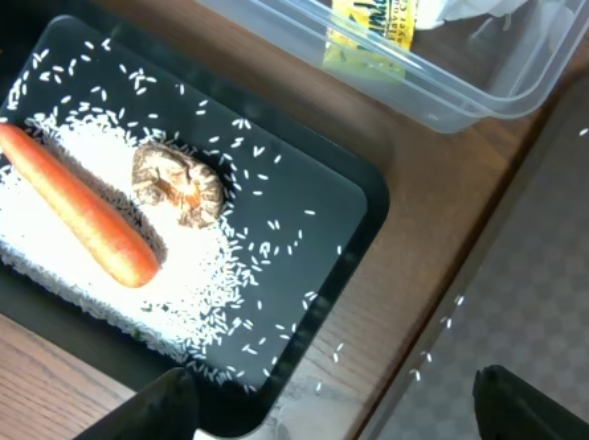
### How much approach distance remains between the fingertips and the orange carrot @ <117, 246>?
About 16.2cm.

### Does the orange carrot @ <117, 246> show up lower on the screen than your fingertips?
No.

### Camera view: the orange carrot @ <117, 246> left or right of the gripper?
Pretty sure it's left.

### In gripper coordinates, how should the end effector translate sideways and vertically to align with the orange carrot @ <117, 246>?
You'd move 13.4cm left and 4.8cm down.

